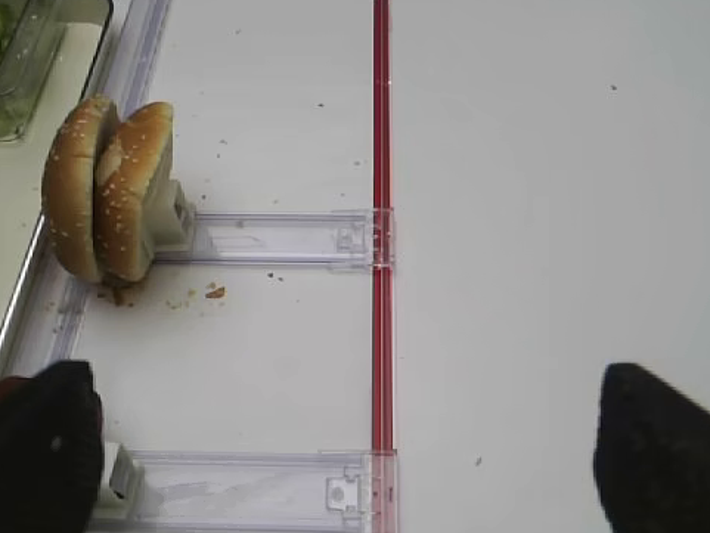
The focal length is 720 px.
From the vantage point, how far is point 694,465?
92 millimetres

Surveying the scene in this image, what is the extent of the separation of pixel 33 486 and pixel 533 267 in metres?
0.33

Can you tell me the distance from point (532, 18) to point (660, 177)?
0.531 feet

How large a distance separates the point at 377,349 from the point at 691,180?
0.722 ft

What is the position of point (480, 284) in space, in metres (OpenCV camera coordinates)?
(0.068, 0.009, 0.394)

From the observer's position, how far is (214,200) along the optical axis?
1.397ft

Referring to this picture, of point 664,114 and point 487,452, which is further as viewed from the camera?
point 664,114

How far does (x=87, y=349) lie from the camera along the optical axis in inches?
14.69

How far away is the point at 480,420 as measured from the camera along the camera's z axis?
13.89 inches

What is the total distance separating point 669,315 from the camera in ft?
1.26

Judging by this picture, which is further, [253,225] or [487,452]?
[253,225]

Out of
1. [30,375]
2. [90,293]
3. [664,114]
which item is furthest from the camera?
[664,114]

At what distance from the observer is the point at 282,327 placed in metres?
0.38

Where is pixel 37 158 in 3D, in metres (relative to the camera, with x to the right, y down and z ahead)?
(-0.196, -0.067, 0.444)

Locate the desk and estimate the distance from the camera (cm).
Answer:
(582, 152), 44.5 cm

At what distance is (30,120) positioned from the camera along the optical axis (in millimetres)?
460

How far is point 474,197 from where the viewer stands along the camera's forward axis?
427mm

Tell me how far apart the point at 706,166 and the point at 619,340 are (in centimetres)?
14.1
